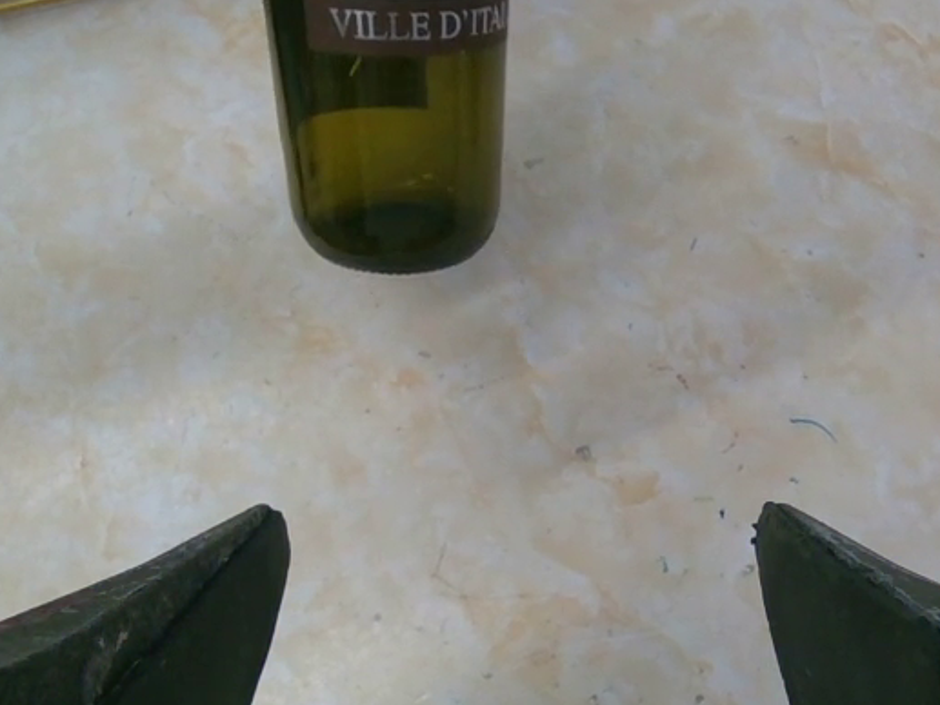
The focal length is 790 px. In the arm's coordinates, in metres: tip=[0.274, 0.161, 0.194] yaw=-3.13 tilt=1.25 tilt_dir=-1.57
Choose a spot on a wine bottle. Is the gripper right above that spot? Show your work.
Wine bottle: pixel (384, 39)
Where the gripper would land: (515, 634)
Error right in the picture ~ -0.040 m
Error up in the picture ~ 0.143 m
Picture right, in the arm's axes = (cos(yaw), sin(yaw)) = (cos(-3.13), sin(-3.13)) = (-1.000, -0.012)
Picture up, in the arm's axes = (-sin(yaw), cos(yaw)) = (0.012, -1.000)
Move = error right * picture right + error up * picture up = -0.040 * (-1.000, -0.012) + 0.143 * (0.012, -1.000) = (0.042, -0.143) m
Target = tip + move = (0.274, 0.161) + (0.042, -0.143) = (0.316, 0.018) m
Distance to move = sqrt(0.042**2 + (-0.143)**2) = 0.149 m
Lined up (within 0.02 m)? 0.149 >= 0.02, so no
